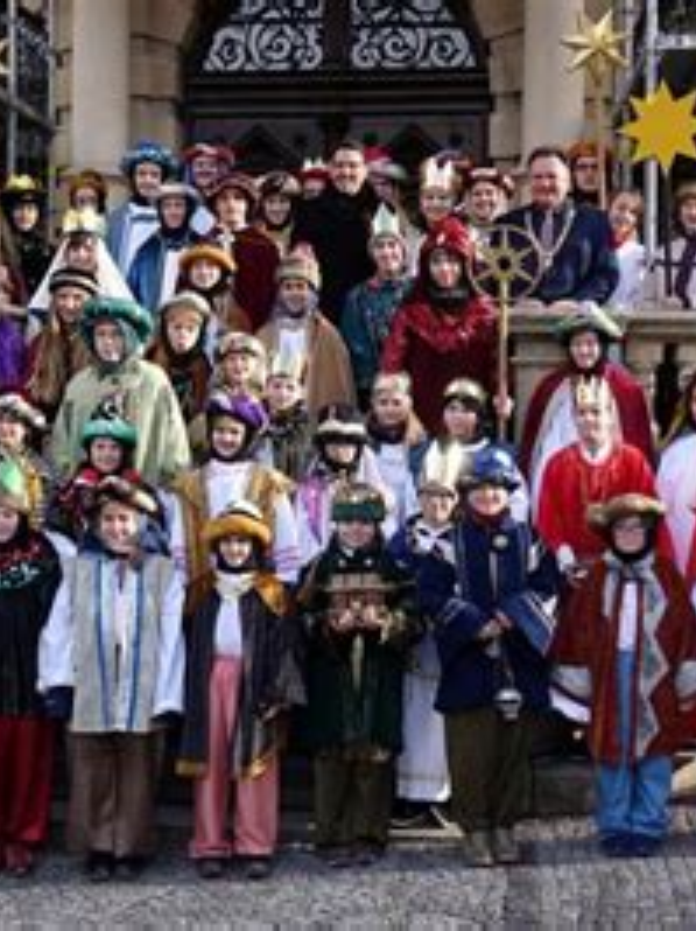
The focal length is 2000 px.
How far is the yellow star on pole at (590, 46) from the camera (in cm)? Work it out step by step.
Edges: (566, 50), (623, 33)
True span ≈ 27.8 cm
Apparent span = √((623 - 566)² + (50 - 33)²) = 59 px
Depth = focal length · true span / apparent span = 2000 · 27.8 / 59 = 942.4 cm
